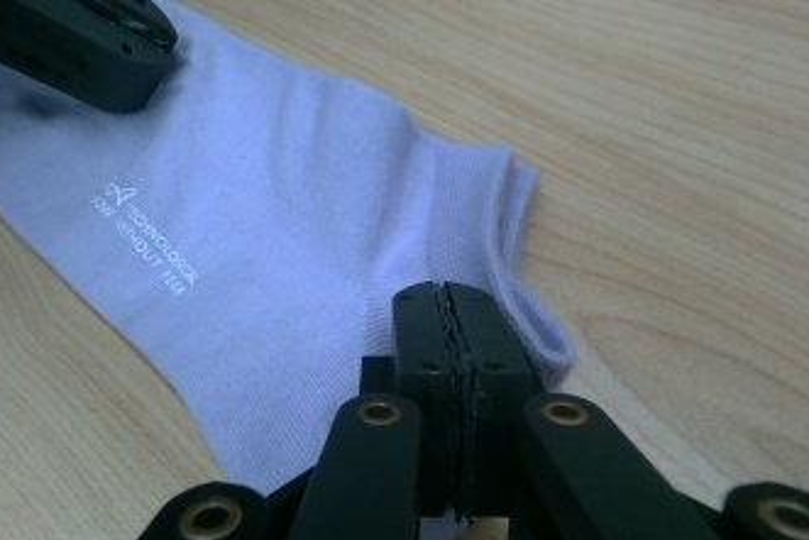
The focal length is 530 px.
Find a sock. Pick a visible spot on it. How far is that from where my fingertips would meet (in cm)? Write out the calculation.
Where the fingertips would meet: at (434, 323), depth ≈ 11.2 cm
Sock: at (235, 213), depth ≈ 12.0 cm
Forward = object depth - fingertip depth = 12.0 - 11.2 = 0.8 cm
Right of the fingertips ≈ -4.4 cm
Down from the fingertips ≈ -2.4 cm
Total distance = √(forward² + right² + down²) = √(0.8² + (-4.4)² + (-2.4)²) = 5.1 cm
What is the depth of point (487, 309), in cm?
9.1
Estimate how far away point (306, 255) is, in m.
0.108
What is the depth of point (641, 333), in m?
0.113
